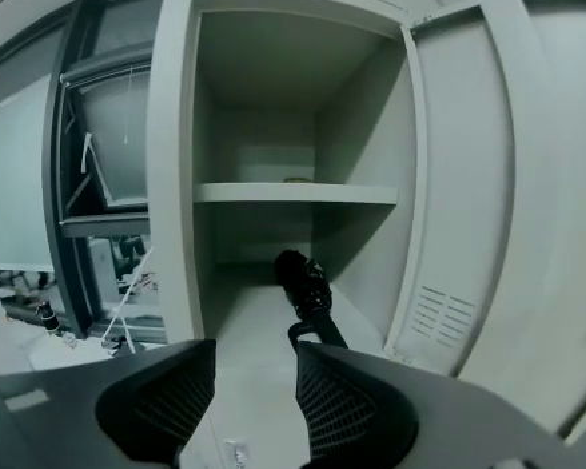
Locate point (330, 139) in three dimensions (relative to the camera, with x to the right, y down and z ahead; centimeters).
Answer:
(9.5, -23.1, 47.7)

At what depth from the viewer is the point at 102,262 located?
36.73 inches

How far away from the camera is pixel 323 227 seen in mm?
531

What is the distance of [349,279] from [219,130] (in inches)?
20.25

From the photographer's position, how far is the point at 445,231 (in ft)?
0.66

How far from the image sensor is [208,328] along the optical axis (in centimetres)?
27.4

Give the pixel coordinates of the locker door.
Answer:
[526, 178]

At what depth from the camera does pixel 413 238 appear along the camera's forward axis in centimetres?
22.3

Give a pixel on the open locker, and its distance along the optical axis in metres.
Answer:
[171,178], 0.152 metres

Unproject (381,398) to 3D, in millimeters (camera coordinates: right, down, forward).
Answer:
(27, 46, 47)

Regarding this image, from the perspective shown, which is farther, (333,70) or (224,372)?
(333,70)

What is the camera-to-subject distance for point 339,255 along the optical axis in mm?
446

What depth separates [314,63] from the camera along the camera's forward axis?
0.991ft

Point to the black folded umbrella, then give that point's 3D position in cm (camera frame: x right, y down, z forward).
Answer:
(305, 287), at (2.0, 8.4, 31.6)

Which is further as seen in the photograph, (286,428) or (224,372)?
(286,428)

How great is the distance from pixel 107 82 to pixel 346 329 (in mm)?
1472

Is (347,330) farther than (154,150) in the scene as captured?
Yes

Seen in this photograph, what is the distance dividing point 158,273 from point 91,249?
1.26 metres

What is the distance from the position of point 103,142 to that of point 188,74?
1215 millimetres

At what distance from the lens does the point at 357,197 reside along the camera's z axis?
0.25m
